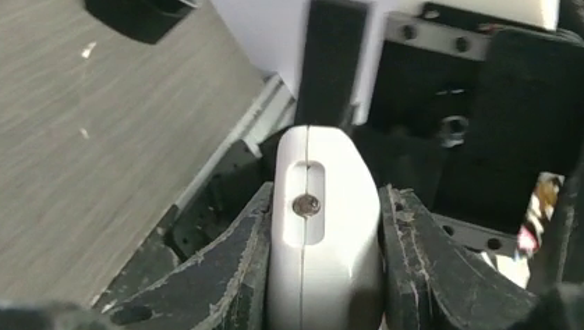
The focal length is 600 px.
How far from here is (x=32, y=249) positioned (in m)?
0.421

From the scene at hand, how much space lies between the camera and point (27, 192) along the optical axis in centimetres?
43.4

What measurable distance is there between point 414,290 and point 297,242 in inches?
1.05

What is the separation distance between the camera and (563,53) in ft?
0.638

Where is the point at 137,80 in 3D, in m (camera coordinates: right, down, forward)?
(-0.148, -0.083, 0.594)

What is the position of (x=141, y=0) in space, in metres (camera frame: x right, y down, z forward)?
(-0.141, -0.156, 0.574)

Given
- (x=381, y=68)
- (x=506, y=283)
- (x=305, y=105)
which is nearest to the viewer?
(x=506, y=283)

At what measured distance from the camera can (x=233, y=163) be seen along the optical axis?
2.186 ft

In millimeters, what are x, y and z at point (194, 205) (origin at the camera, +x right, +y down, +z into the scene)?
(-89, 37, 577)

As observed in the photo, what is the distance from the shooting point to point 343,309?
10.3 cm

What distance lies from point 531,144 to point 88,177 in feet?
1.208

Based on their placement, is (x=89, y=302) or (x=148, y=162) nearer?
(x=89, y=302)

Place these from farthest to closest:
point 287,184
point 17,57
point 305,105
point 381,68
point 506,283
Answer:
point 17,57 > point 381,68 > point 305,105 > point 287,184 > point 506,283

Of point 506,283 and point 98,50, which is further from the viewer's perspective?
point 98,50

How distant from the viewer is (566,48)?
19.3cm

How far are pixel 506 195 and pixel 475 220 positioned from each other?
0.056ft

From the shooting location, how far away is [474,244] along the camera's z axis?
0.238 m

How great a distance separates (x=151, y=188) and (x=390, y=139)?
0.354 m

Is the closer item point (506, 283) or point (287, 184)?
point (506, 283)

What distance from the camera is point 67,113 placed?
0.495 meters

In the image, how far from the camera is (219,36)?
30.51 inches
